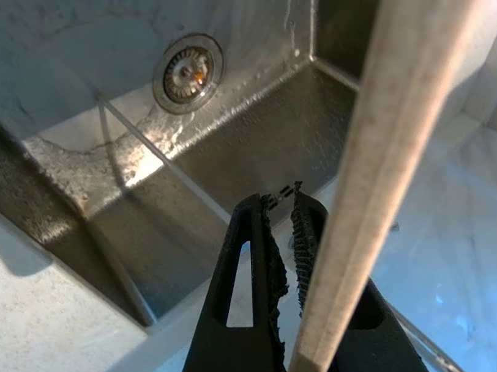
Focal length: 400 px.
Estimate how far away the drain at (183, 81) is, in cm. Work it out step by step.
Real size ≈ 11.3 cm
Endpoints: (166, 110), (210, 38)
Size in the image = √((210 − 166)² + (110 − 38)²) = 84 px
Depth = focal length × real size ÷ size in the image = 400 × 11.3 ÷ 84 = 53.8 cm
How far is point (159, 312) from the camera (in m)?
0.50
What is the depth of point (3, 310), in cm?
28.5
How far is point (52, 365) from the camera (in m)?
0.37
